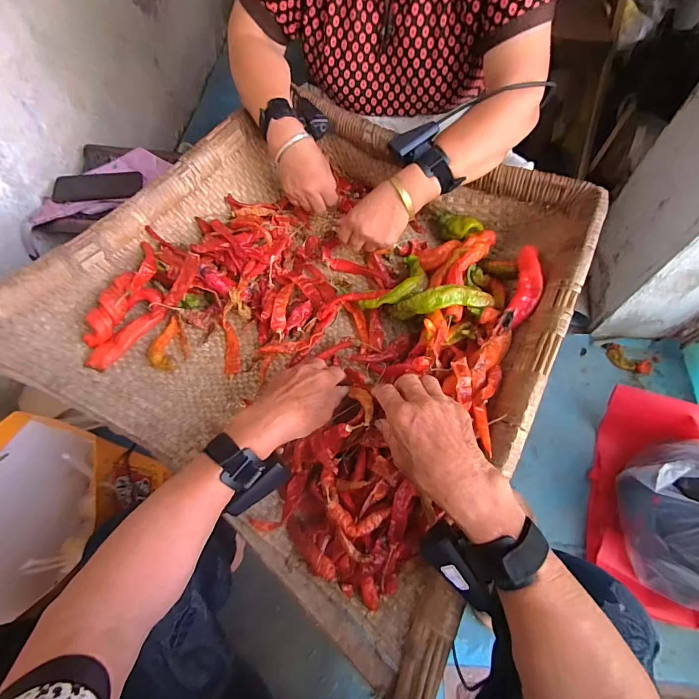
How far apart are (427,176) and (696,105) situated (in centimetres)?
62.1

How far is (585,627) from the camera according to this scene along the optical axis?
10.69 inches

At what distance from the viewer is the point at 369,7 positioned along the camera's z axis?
1.902 feet

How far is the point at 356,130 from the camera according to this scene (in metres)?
0.629

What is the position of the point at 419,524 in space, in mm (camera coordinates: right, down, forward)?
(69, 171, 377)

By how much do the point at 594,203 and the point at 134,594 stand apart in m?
0.637

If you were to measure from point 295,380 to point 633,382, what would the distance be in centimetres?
91.5

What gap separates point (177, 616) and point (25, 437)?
446 mm

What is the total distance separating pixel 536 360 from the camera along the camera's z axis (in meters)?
0.434

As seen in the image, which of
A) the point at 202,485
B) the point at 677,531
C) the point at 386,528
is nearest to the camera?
the point at 202,485

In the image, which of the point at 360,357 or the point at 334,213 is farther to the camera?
the point at 334,213

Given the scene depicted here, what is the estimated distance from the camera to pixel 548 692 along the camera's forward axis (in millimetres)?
270

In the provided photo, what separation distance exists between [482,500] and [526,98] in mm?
536

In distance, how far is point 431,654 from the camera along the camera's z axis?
0.339m

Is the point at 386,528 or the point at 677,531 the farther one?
the point at 677,531

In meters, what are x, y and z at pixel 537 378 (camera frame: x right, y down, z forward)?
(0.206, 0.032, 0.423)

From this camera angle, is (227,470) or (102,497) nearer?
(227,470)

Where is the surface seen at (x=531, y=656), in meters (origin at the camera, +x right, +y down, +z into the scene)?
(0.132, 0.223, 0.280)

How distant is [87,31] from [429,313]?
101.4 cm

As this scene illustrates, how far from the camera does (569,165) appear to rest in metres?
1.181

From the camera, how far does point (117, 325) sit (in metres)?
0.521

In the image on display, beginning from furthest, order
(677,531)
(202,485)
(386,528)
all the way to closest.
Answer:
(677,531) > (386,528) > (202,485)

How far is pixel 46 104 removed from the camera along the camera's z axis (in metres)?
0.751
